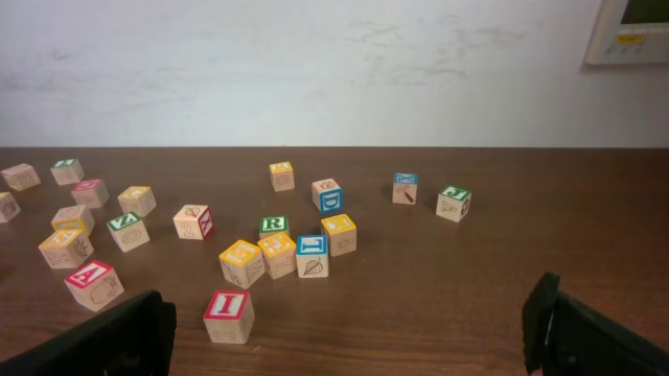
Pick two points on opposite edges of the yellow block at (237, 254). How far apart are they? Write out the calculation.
Actual size: about 2.7 cm
Opposite edges: (229, 262), (250, 243)
Size in pixels = sqrt((250 - 229)^2 + (262 - 243)^2) = 28 px
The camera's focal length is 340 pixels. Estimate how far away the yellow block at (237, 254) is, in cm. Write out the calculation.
Depth = focal length * actual size / size in pixels = 340 * 2.7 / 28 = 32.8 cm
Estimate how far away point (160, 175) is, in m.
0.558
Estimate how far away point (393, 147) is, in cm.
62.0
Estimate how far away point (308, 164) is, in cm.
57.2
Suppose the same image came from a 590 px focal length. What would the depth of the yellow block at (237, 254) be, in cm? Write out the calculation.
Depth = focal length * actual size / size in pixels = 590 * 2.7 / 28 = 56.9 cm
